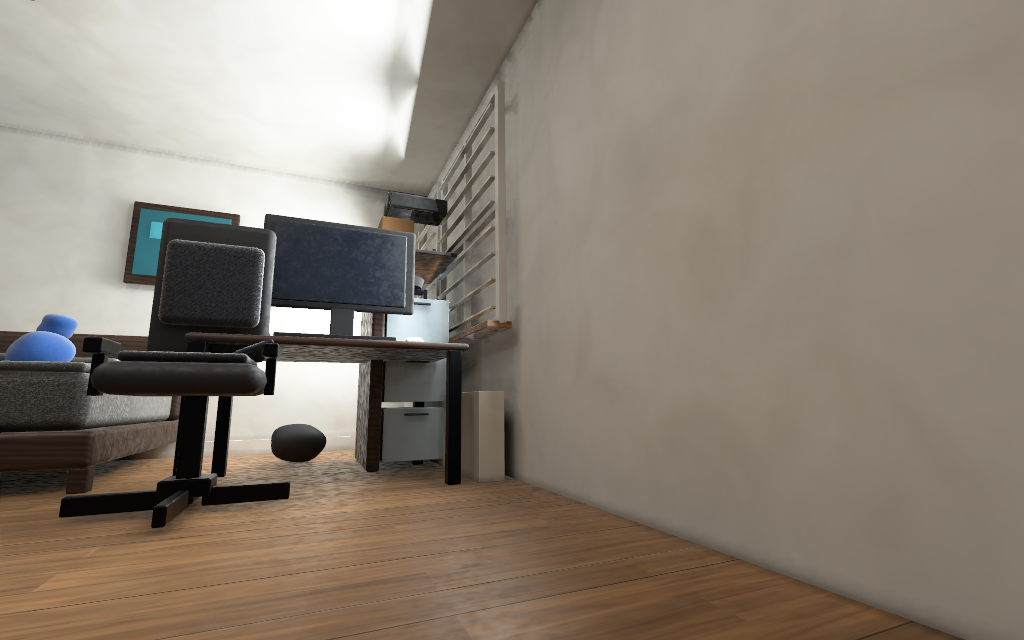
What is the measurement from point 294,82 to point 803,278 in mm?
3551

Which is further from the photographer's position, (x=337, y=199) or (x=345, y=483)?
(x=337, y=199)

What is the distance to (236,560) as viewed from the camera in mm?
1260

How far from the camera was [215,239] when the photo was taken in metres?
2.221

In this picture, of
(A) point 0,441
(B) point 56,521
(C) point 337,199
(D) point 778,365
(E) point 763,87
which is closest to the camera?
(D) point 778,365

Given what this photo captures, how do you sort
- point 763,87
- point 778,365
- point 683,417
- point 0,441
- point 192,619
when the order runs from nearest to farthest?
point 192,619 < point 778,365 < point 763,87 < point 683,417 < point 0,441

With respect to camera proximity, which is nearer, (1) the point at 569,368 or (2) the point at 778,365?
(2) the point at 778,365

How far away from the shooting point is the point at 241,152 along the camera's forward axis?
4.232m

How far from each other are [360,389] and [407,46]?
94.23 inches

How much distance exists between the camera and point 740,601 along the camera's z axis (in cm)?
96.6

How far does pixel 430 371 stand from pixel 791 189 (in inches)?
97.32

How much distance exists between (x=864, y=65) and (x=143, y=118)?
4733mm

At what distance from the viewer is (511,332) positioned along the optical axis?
8.989 ft

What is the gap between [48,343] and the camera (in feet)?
9.464

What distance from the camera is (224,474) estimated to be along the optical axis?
275.1cm

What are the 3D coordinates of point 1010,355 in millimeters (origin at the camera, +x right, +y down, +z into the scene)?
(833, 59, 773)

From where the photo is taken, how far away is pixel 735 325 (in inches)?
50.47

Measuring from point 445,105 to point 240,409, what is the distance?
316.1 centimetres

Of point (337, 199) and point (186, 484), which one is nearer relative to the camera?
point (186, 484)

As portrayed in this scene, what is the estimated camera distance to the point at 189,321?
209.1 cm

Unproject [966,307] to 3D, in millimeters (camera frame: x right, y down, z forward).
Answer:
(815, -22, 829)

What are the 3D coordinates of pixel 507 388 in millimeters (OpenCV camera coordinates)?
(-27, 407, 2745)

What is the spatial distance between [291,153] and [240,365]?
3.151 m
